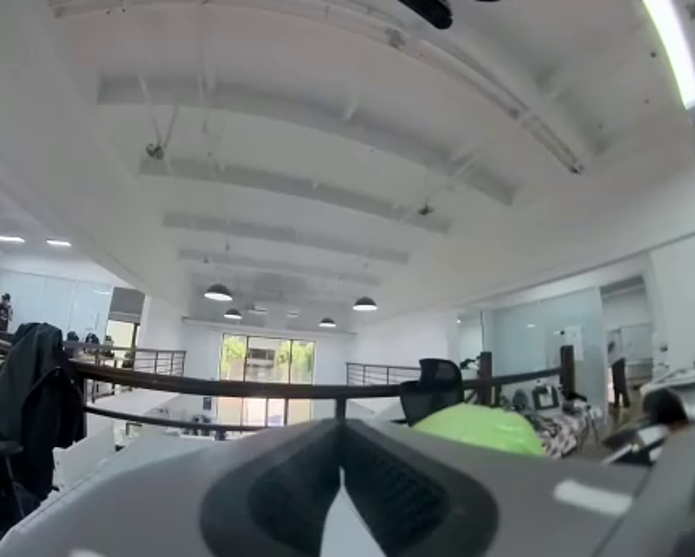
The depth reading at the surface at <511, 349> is 4.7 m.
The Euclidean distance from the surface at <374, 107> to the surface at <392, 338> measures 4.8 m.
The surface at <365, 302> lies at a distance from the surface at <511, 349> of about 3.4 m.
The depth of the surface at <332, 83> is 2.1 m.
